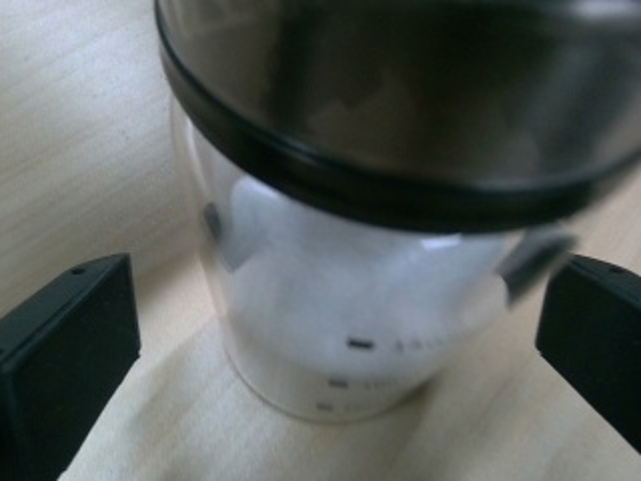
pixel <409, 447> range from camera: 116 mm.
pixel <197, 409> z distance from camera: 115 mm.
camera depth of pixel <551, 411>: 126 mm.
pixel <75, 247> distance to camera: 135 mm.
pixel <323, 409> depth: 117 mm.
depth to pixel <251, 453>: 111 mm.
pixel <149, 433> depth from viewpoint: 110 mm.
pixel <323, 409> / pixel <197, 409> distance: 34 mm.
